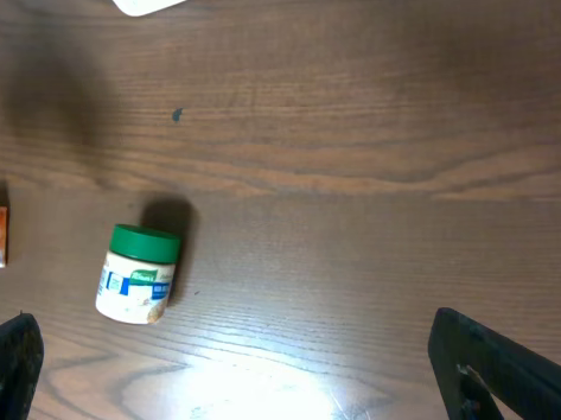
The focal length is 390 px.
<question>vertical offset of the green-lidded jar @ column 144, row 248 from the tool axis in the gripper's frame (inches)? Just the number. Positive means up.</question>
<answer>-4.3</answer>
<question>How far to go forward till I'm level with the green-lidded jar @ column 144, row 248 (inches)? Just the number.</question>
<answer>9.0</answer>
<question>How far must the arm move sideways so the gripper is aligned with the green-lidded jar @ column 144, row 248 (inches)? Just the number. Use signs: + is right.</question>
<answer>-3.1</answer>
